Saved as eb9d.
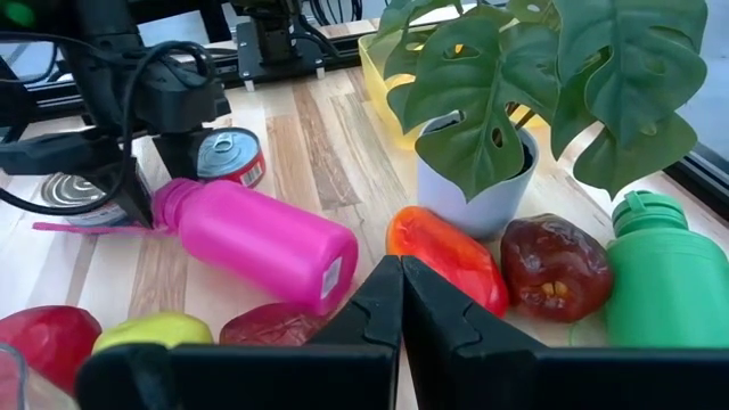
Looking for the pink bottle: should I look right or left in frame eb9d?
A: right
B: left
B

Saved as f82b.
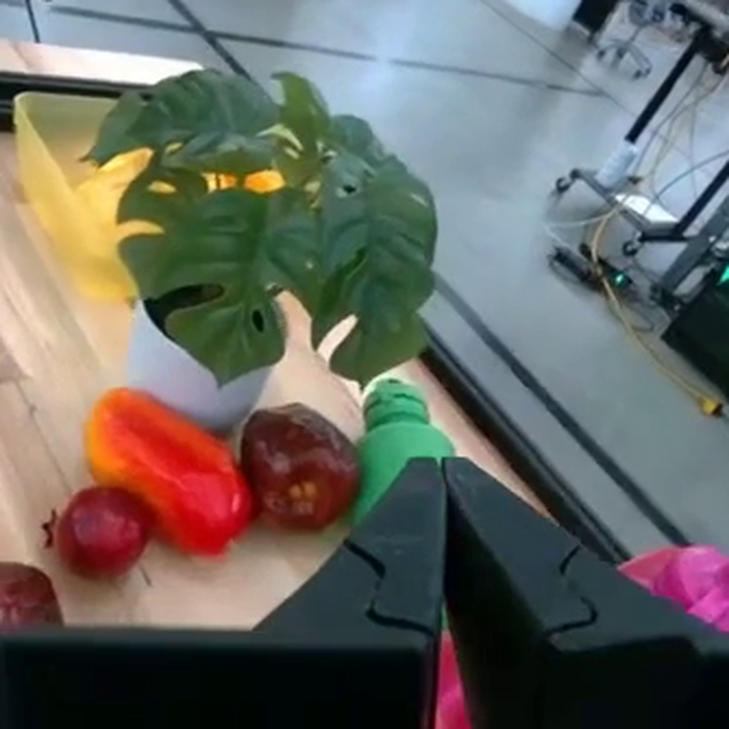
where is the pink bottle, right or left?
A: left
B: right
B

